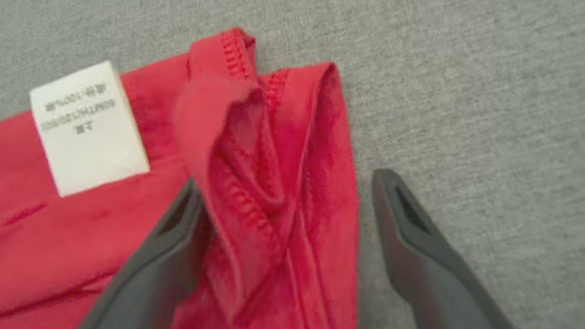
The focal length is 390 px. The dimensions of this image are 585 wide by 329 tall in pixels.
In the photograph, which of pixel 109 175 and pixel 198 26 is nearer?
pixel 109 175

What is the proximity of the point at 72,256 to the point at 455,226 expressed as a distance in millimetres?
102

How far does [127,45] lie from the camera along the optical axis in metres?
0.153

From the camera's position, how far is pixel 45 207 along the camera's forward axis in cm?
12.0

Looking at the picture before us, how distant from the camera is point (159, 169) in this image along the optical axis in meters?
0.112

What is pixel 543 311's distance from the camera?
84 millimetres

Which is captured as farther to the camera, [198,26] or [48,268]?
[198,26]

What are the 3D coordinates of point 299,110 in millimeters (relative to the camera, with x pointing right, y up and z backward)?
(2, 15, -107)

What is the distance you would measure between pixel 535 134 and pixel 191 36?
4.54 inches

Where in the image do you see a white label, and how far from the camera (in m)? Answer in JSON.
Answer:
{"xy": [90, 127], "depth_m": 0.112}

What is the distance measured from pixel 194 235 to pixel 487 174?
0.232 feet

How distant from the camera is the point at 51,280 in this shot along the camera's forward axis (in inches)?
4.22

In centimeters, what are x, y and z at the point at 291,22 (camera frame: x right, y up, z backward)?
(0.0, 4.8, -13.2)

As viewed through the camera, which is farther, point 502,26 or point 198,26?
point 198,26

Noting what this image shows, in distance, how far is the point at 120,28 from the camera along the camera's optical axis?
0.522 ft

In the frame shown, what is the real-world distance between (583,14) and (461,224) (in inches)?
2.61

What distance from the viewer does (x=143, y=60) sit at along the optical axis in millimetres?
147

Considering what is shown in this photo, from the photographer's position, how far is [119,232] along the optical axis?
0.356ft
